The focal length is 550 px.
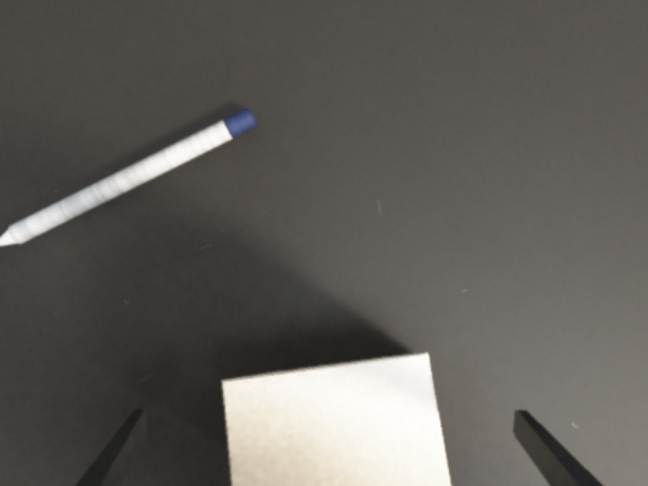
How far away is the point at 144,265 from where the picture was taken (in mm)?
237

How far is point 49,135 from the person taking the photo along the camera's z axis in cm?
25.5

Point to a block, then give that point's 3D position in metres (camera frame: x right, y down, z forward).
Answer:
(336, 444), at (0.003, 0.056, 0.152)

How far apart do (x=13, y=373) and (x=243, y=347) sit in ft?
0.33

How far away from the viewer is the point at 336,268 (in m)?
0.23

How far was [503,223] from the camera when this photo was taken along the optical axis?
226 millimetres

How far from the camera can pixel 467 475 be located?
20.8cm

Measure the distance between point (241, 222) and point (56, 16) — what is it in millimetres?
145

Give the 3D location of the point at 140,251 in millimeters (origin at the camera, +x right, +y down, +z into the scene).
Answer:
(-81, 4, 239)

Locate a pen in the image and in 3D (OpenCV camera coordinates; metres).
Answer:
(127, 178), at (-0.086, -0.028, 0.237)

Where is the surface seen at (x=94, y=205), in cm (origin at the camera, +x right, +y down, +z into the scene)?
(-10.2, -1.7, 24.0)

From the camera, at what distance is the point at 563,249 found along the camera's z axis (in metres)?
0.22

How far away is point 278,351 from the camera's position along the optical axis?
0.23m

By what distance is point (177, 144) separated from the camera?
23.8 centimetres
